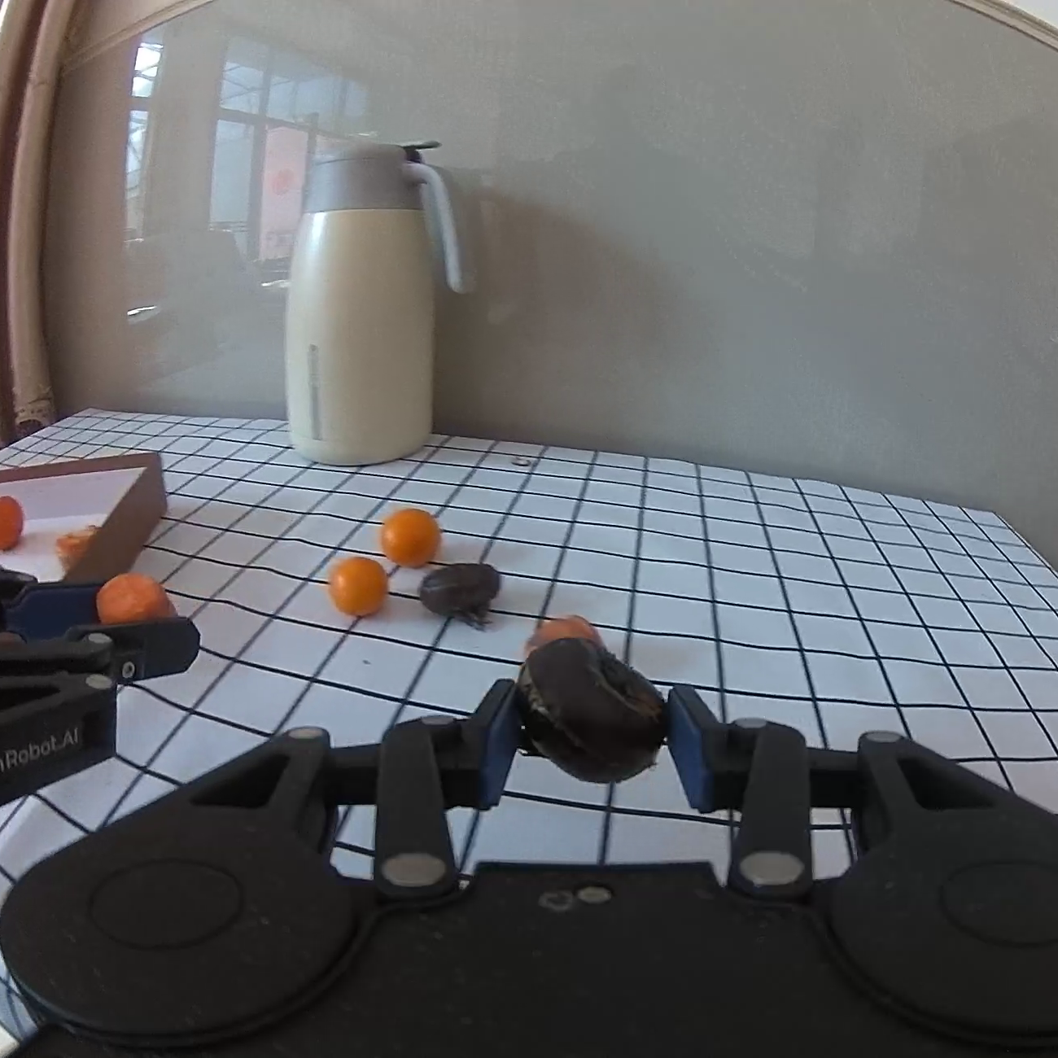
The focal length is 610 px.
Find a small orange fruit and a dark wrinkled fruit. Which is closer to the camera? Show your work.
Small orange fruit: pixel (408, 538), depth ~ 34.3 cm
Dark wrinkled fruit: pixel (589, 710), depth ~ 12.8 cm
Compare the depths: 12.8 < 34.3
Closer: dark wrinkled fruit
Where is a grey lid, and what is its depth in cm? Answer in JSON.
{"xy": [354, 174], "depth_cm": 38.4}
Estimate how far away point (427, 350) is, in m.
0.49
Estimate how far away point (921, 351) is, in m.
0.51
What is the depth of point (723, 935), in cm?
4.8
